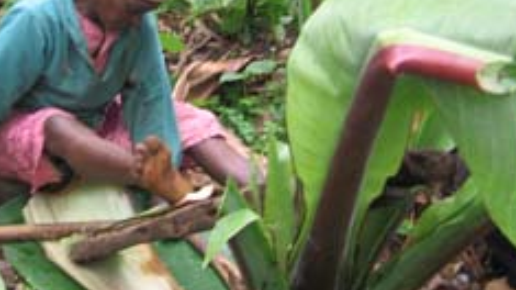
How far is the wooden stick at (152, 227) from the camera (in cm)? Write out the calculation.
Edges: (68, 255), (218, 212)
Real size: about 29.6 cm
Apparent size = sqrt((218 - 68)^2 + (255 - 212)^2) = 156 px
Focal length: about 1030 px
Distance = focal length * real size / apparent size = 1030 * 29.6 / 156 = 195.4 cm
